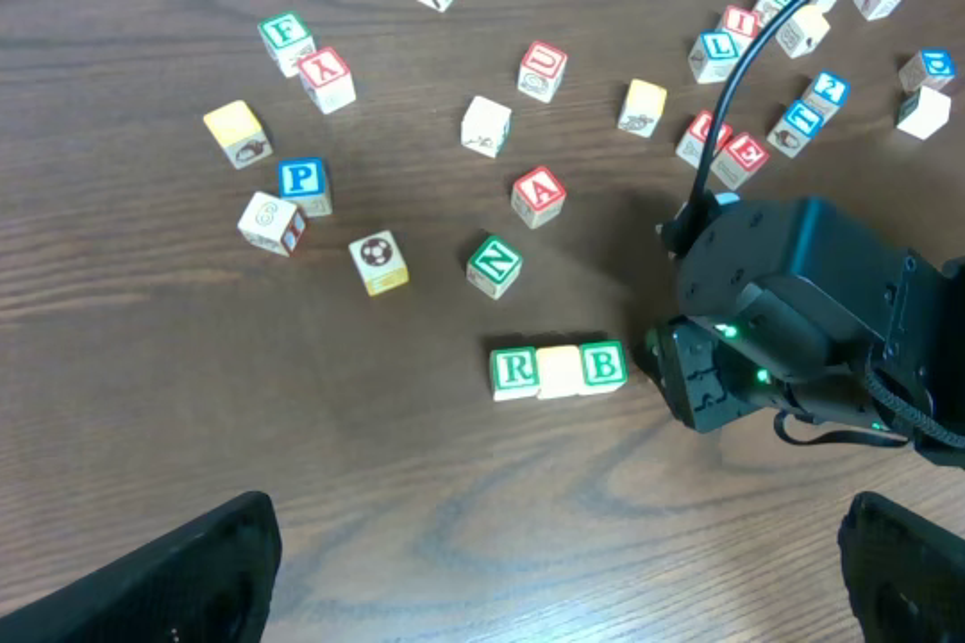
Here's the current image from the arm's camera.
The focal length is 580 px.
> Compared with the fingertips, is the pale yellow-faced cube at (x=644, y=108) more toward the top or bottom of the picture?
top
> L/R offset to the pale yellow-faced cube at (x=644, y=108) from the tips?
2.8 inches to the right
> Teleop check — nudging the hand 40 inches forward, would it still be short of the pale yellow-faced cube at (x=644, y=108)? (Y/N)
N
